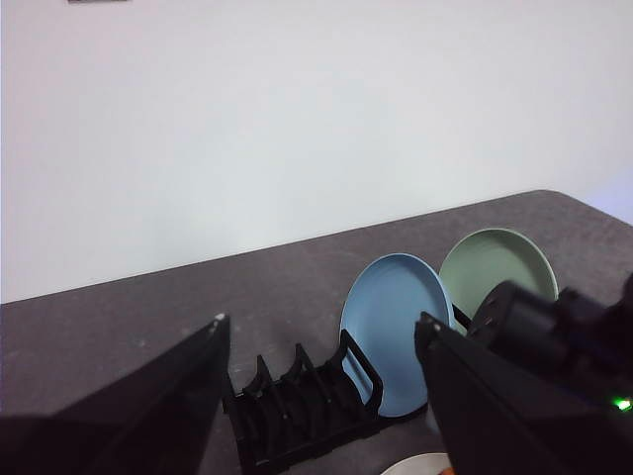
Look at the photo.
Prompt: What's the front-to-back distance from pixel (474, 254) to pixel (298, 72), relative to the camera? [centimeters] Answer in JSON.
Response: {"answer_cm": 14.7}

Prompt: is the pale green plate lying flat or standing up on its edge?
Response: it's standing up on its edge, leaning back a bit.

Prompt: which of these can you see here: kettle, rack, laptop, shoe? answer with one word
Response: rack

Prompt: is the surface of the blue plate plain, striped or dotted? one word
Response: plain

Prompt: So how far away from us is the rack seen at (296, 416) in this picture? [centimeters] Answer in JSON.
Response: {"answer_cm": 55.2}

Prompt: Calculate the distance from pixel (298, 262) to the rack seen at (296, 416). [centimeters] Answer in JSON.
Response: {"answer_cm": 37.7}

